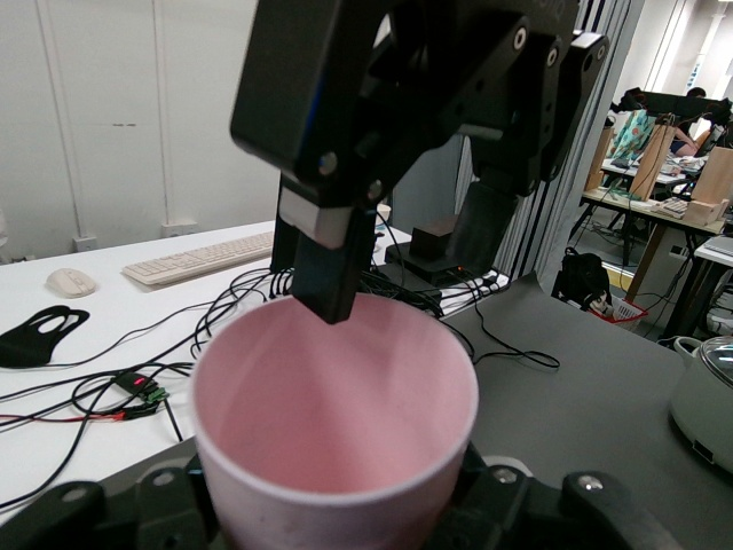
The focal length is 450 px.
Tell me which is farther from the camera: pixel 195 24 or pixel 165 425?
pixel 195 24

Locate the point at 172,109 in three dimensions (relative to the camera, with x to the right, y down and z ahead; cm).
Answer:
(-92.6, -79.8, 206.4)

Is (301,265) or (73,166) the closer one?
(301,265)

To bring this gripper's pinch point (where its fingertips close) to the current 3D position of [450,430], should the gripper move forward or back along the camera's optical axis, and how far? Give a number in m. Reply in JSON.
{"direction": "back", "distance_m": 0.038}

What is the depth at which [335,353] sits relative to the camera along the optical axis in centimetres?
14.9

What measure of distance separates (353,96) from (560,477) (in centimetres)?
66.6

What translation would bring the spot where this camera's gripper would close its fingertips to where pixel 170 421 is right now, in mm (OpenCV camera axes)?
(-276, 140, 468)

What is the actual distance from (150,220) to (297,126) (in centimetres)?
236.7

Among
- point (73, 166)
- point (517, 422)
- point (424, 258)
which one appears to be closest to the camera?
point (517, 422)

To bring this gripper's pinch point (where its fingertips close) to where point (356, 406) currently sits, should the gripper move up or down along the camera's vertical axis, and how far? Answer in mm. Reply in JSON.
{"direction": "up", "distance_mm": 18}

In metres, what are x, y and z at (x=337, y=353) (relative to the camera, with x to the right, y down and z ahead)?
(-0.011, 0.025, 0.149)

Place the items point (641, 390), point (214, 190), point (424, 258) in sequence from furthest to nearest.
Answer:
point (214, 190), point (424, 258), point (641, 390)

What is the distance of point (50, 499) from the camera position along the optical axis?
0.331ft

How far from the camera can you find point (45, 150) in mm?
1782

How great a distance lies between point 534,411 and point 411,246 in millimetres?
572

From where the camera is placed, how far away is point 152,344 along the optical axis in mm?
785

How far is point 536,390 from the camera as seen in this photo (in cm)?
79.7

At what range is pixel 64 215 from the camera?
6.297 feet

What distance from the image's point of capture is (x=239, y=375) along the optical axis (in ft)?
0.425

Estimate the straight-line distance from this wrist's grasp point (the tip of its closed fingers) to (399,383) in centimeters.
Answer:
4.0

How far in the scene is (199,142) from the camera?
222.0 centimetres

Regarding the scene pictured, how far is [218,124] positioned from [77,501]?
2411 mm

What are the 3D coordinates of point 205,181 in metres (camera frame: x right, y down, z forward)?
(-0.863, -0.515, 2.320)

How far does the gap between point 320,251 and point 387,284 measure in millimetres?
836

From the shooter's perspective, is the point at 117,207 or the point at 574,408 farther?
the point at 117,207

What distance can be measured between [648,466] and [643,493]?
0.063 m

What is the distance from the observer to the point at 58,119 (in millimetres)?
1775
